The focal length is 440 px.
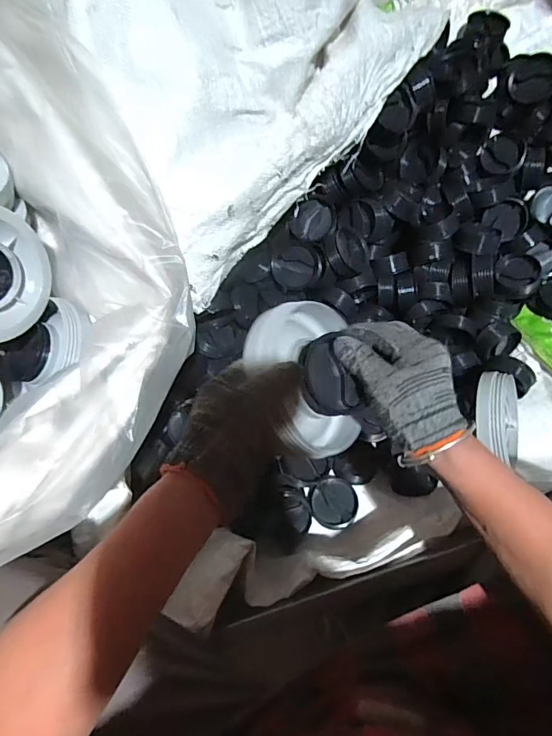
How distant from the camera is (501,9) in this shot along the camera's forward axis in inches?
29.80

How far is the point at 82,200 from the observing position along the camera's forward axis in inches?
17.32

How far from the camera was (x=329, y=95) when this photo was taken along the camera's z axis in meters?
0.522

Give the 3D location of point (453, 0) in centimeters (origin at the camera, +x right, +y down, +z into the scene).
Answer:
(30.6, -63.4, 75.7)

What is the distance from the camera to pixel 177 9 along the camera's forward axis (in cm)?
46.0

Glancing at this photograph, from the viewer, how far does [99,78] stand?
463mm

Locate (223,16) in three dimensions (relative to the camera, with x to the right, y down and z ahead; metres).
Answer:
(-0.059, -0.393, 0.490)

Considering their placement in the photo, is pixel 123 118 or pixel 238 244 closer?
pixel 123 118

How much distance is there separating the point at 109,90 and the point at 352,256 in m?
0.363

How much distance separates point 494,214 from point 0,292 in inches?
27.36

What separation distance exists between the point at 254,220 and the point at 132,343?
24.1 centimetres

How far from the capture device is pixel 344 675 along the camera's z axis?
361 millimetres

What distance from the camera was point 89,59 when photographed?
1.494 ft

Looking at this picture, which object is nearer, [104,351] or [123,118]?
[104,351]

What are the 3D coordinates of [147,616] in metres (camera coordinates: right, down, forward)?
(-0.081, 0.157, 0.277)

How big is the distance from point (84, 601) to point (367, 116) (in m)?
0.609

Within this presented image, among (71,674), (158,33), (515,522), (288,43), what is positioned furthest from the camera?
(288,43)

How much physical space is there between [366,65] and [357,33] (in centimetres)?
4.4

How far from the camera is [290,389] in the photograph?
0.324 metres

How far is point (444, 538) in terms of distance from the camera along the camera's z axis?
0.498m

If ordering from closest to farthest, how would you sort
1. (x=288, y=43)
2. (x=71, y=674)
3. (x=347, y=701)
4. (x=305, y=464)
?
(x=71, y=674) → (x=347, y=701) → (x=288, y=43) → (x=305, y=464)

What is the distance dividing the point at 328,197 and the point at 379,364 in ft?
1.240
